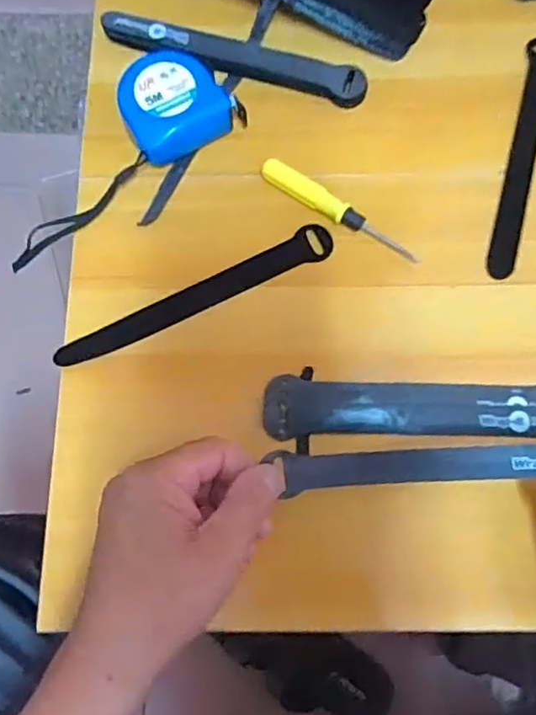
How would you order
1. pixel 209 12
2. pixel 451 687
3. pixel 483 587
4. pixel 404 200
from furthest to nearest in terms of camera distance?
pixel 451 687 > pixel 209 12 > pixel 404 200 > pixel 483 587

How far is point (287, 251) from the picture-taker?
0.422 meters

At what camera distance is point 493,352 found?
40.6 centimetres

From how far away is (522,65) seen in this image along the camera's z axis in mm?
456

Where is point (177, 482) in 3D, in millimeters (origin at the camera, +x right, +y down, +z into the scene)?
(-45, 62, 308)

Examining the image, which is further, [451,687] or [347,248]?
[451,687]

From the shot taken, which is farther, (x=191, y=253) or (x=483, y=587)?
(x=191, y=253)

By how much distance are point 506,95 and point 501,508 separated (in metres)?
0.298

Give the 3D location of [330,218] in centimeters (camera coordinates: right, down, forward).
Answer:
(4.3, -9.5, 42.0)

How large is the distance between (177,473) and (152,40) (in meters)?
0.325

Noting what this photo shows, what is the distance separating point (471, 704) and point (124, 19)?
0.827 m

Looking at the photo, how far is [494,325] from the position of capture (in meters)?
0.408

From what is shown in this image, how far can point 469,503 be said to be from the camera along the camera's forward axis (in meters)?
0.394

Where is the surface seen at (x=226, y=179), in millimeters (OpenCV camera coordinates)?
(-29, -126, 436)

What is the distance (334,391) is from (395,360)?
0.046 metres

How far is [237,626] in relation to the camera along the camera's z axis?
396 mm

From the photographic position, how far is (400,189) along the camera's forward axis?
0.421 metres

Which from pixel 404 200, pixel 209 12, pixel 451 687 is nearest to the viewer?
pixel 404 200

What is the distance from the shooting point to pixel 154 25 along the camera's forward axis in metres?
0.450

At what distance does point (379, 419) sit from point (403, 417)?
16 millimetres

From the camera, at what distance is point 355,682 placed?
30.59 inches

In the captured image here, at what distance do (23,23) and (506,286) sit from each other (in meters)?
1.037
